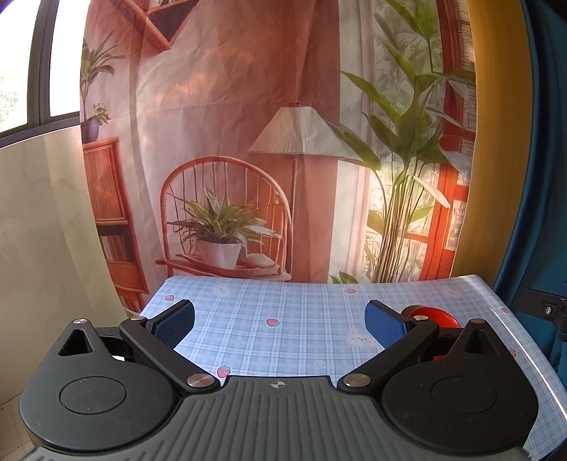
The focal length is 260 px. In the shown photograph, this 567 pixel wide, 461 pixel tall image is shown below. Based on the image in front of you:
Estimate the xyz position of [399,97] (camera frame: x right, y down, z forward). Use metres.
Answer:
(0.299, -0.346, 0.540)

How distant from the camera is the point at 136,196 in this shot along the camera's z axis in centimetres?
77.4

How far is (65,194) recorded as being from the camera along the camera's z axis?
818mm

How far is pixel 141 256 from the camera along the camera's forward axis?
2.849 ft

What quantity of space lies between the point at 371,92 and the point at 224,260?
0.628m

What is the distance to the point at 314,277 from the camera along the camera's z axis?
0.795m

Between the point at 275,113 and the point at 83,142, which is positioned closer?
the point at 275,113

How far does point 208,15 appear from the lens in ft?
1.659

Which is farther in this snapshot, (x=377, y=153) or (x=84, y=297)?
(x=84, y=297)

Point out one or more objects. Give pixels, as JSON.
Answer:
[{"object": "red bowl", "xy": [431, 316]}]

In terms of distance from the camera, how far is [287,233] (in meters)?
0.741

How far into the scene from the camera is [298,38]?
0.515 m

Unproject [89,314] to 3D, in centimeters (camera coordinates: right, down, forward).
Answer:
(-91.0, 36.9, 100.0)

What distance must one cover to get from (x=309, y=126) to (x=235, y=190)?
262mm

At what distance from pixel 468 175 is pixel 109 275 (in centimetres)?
138.4

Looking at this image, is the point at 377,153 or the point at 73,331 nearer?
the point at 73,331

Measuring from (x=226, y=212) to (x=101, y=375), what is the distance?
70.2 cm

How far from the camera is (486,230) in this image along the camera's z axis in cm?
69.4
